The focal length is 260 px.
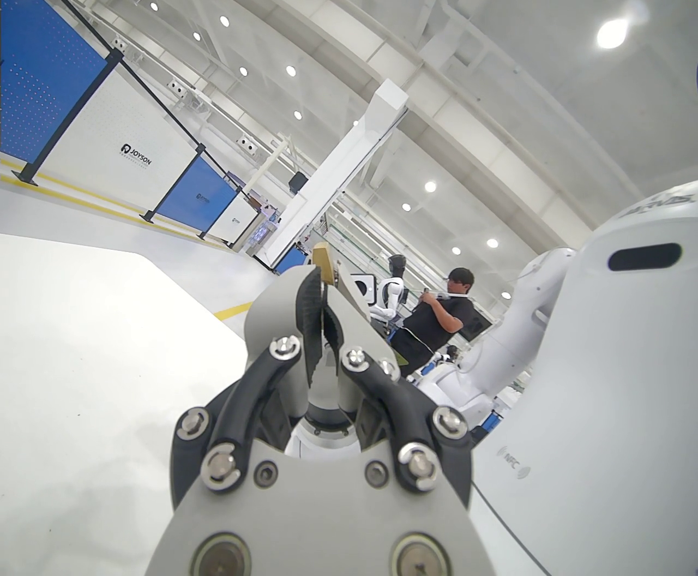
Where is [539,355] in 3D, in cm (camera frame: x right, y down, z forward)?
(24.4, 7.6, 29.4)

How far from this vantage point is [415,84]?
3466 millimetres

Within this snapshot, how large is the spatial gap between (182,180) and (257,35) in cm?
352.2

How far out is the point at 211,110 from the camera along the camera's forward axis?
5808mm

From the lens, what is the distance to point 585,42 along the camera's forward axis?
1945mm

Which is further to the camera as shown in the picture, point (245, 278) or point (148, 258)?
point (245, 278)

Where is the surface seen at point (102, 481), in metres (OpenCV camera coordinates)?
(-0.207, 0.173, 0.215)

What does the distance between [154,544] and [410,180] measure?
19.524ft

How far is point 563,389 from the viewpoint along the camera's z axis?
0.229 metres

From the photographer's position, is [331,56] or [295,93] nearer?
[331,56]

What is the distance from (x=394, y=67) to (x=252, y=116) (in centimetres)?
378.7

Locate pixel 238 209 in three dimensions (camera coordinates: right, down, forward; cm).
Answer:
(-172.7, -153.3, 484.9)

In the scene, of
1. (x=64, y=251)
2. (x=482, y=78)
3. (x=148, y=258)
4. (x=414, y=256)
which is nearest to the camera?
(x=64, y=251)

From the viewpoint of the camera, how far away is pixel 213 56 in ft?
18.335

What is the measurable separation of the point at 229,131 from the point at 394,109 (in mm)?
4252

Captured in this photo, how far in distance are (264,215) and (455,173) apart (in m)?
3.898

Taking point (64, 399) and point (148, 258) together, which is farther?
point (148, 258)

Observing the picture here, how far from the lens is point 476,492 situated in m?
0.227

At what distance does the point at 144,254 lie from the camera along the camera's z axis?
223.2cm

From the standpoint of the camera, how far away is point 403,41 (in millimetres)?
3298

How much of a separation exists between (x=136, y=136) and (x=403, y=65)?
3.536 m

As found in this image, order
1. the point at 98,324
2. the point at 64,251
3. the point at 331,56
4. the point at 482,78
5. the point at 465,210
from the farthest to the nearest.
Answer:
the point at 465,210, the point at 331,56, the point at 482,78, the point at 64,251, the point at 98,324

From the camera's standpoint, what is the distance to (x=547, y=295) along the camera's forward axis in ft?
1.407
